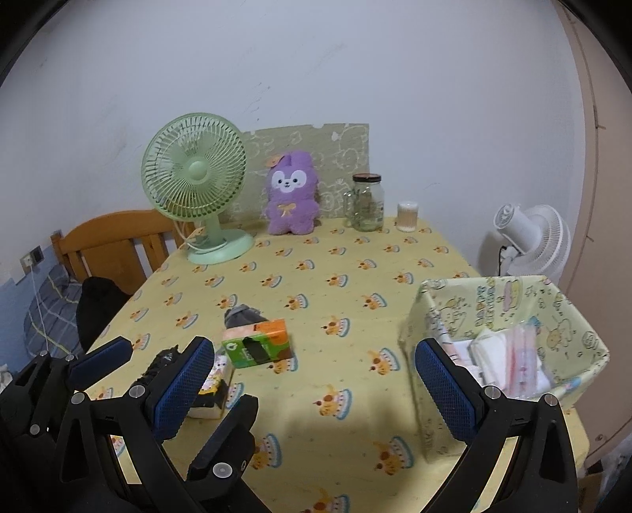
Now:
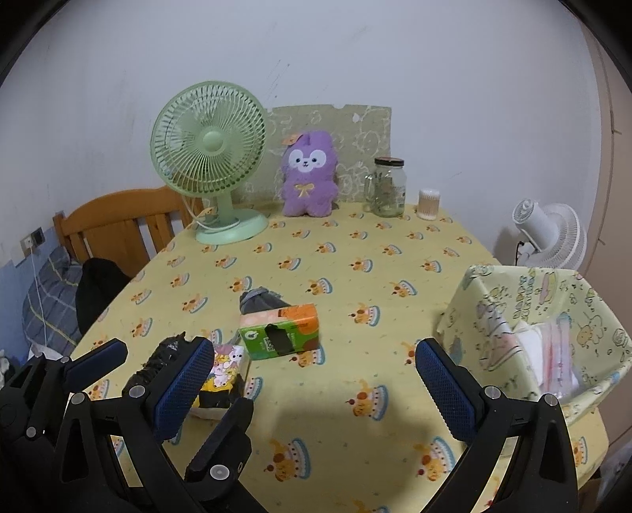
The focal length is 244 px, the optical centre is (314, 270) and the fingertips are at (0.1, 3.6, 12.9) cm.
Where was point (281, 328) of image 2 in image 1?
[255, 340]
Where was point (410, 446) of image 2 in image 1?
[370, 443]
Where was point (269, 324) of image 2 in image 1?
[246, 337]
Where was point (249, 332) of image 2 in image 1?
[229, 344]
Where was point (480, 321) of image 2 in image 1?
[427, 332]
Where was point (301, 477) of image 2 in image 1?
[273, 466]
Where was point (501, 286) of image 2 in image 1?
[458, 297]
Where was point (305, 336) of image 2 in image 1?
[277, 347]
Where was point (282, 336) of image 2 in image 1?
[258, 347]
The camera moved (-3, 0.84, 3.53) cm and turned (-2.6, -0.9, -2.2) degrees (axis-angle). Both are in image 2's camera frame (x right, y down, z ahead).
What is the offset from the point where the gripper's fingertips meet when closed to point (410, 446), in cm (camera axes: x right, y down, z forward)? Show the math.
In image 1: (370, 443)
Lens distortion: too large to triangulate
Estimated depth ≈ 14.7 cm
Right of the camera ≈ 7.7 cm
Down from the camera ≈ 14.2 cm
Offset = (right, down, depth) − fingertips = (7.7, 14.2, 14.7) − (0.1, 3.6, 12.9) = (7.6, 10.6, 1.8) cm
If I closed now, would that point be between the fingertips? no
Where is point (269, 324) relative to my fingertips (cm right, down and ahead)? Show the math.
In image 1: (246, 337)
Lens distortion: too large to triangulate
Estimated depth ≈ 20.7 cm
Right of the camera = (x − centre x) × depth / focal length = (269 − 314) × 20.7 / 244 = -3.8 cm
Down from the camera = (y − centre y) × depth / focal length = (324 − 270) × 20.7 / 244 = 4.6 cm
Offset = (right, down, depth) − fingertips = (-3.8, 4.6, 20.7) − (0.1, 3.6, 12.9) = (-3.9, 1.0, 7.8) cm
If I closed now, would that point be between the fingertips? no
